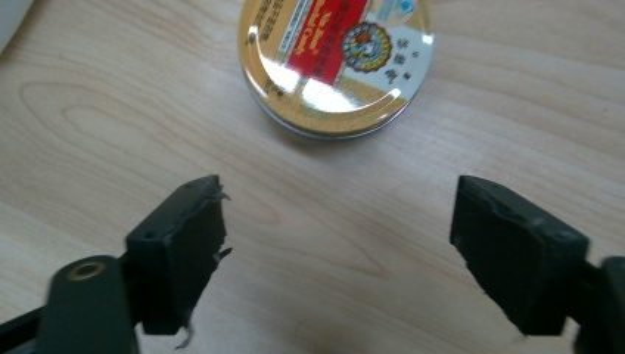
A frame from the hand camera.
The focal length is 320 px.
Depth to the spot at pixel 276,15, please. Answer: 4 inches
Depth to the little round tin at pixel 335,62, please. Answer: 4 inches
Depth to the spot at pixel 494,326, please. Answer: 5 inches
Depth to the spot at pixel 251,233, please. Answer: 5 inches
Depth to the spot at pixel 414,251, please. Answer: 5 inches
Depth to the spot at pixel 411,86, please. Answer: 4 inches
